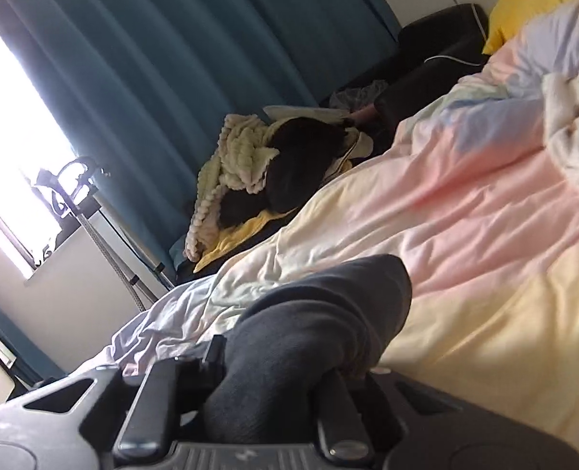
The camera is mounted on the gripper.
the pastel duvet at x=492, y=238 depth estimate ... 12.7in
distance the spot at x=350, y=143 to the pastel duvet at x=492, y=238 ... 37.8in
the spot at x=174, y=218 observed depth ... 62.0in
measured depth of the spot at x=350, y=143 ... 48.3in
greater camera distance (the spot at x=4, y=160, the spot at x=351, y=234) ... the spot at x=4, y=160
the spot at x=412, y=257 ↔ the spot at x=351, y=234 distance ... 4.6in
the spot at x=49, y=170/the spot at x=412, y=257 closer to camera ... the spot at x=412, y=257
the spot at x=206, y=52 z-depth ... 55.8in
